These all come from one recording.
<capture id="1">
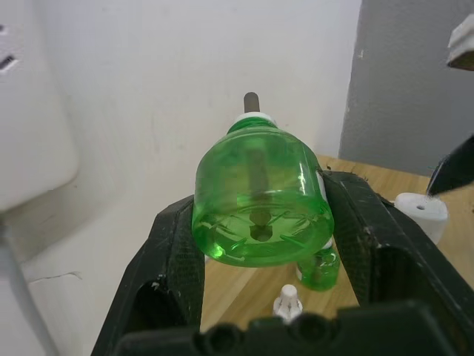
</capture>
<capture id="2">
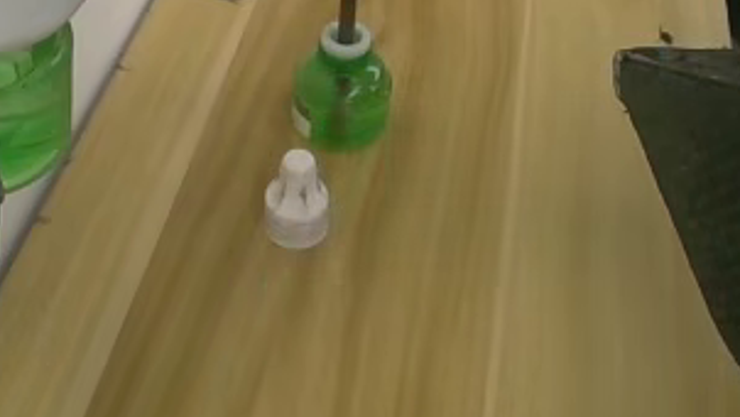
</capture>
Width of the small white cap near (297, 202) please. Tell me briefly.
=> Around 2.6 centimetres across.
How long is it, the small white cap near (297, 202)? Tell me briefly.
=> Looks like 4.0 centimetres.
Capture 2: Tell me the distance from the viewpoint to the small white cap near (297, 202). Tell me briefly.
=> Roughly 38.7 centimetres.
